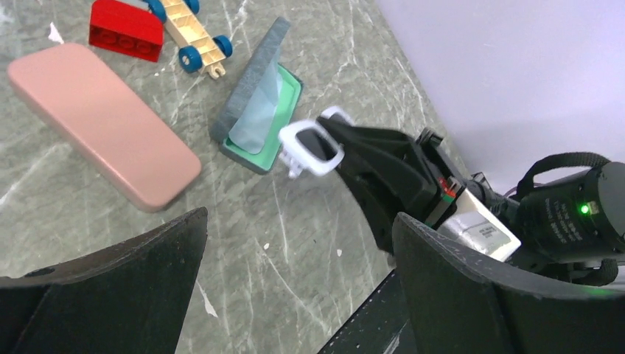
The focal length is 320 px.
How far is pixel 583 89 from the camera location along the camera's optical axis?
0.545 metres

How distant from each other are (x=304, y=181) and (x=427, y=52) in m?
0.469

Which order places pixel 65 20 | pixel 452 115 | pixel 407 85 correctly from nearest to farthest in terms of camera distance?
pixel 65 20 < pixel 407 85 < pixel 452 115

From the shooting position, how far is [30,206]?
254mm

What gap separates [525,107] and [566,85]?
0.229 ft

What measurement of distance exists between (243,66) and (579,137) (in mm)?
604

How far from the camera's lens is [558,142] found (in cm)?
59.9

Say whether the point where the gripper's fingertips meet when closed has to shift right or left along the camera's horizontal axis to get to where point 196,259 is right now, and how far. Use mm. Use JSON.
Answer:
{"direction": "left", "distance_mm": 44}

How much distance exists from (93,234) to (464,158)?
71.8 centimetres

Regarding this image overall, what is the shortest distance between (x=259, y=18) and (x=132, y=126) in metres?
0.276

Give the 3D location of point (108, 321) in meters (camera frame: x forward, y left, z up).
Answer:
(0.078, 0.050, -0.035)

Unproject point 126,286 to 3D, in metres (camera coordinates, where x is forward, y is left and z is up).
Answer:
(0.085, 0.050, -0.029)

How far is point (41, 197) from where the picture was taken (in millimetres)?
260

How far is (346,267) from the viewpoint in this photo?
1.377 ft

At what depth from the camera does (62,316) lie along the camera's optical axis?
2.49 inches

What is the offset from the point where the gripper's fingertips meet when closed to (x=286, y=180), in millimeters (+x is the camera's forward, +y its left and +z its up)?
(258, 26, 16)

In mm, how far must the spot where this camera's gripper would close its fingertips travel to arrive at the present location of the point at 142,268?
72

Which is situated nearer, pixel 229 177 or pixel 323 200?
pixel 229 177

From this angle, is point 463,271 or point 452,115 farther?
point 452,115

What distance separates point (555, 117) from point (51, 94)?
746 millimetres

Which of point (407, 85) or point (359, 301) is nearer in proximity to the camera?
point (359, 301)

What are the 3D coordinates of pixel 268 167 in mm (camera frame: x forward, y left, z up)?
(381, 51, 14)

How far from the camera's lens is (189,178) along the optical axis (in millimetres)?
305

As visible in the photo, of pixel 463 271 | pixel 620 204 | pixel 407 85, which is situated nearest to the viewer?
pixel 463 271

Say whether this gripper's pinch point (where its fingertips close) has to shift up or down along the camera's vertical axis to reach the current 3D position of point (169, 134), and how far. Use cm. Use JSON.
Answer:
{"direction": "up", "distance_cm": 6.0}

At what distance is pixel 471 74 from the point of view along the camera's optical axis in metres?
0.652

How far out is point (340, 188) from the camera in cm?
45.8
